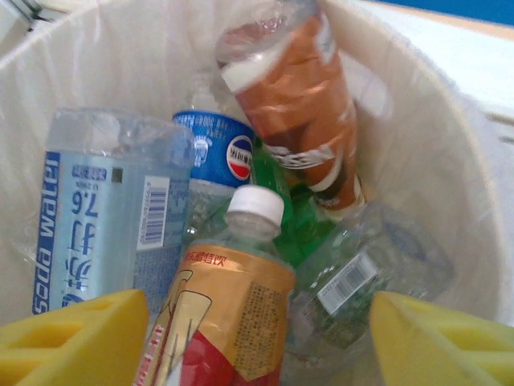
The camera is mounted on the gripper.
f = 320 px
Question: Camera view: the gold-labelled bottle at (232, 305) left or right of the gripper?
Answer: Left.

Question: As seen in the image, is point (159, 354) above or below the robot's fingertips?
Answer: In the image, point (159, 354) is below the robot's fingertips.

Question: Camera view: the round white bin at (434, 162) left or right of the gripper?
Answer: Right.

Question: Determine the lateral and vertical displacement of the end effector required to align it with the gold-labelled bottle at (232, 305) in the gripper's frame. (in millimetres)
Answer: You'd move 11 mm left and 26 mm down.

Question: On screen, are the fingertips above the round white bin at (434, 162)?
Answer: No.

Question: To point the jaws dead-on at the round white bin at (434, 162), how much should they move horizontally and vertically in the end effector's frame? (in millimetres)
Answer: The gripper should go 80 mm right and 20 mm up.

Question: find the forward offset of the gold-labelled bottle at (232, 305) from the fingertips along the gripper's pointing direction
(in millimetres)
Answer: About 25 mm.

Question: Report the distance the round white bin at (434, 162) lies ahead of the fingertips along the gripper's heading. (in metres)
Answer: Still 0.066 m.

